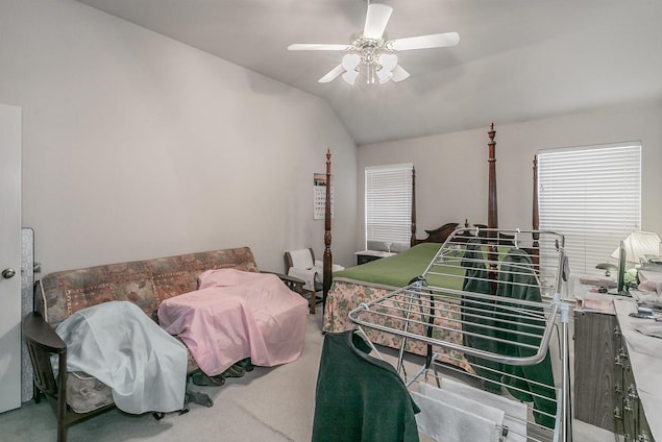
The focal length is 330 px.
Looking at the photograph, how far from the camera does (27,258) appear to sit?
233cm

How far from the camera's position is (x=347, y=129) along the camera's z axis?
5468mm

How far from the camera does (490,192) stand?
113 inches

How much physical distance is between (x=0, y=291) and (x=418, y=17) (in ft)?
11.8

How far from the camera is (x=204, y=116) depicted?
3.43 meters

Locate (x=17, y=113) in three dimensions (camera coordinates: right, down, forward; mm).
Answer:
(-2076, -714, 2192)

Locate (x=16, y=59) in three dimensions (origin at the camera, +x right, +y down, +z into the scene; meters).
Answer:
(-2.20, -1.13, 2.32)

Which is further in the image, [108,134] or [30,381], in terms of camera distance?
[108,134]

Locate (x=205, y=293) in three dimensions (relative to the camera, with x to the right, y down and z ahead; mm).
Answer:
(-1055, 612, 2794)

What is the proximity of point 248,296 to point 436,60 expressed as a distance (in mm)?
3113

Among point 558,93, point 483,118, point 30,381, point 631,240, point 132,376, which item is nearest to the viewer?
point 132,376

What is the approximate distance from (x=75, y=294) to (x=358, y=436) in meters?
2.40

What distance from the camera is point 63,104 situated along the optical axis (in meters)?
2.52

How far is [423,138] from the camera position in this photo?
5028mm

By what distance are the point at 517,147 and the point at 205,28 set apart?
12.5ft

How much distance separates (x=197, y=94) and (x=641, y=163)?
4643 mm

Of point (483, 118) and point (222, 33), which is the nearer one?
point (222, 33)

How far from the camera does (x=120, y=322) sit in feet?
6.77

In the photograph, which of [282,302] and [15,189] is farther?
[282,302]

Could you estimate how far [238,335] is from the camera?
252 centimetres

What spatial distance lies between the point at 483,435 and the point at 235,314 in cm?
190

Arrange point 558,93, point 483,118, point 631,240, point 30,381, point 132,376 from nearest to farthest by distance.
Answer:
point 132,376 → point 30,381 → point 631,240 → point 558,93 → point 483,118

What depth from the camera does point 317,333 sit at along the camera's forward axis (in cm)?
351
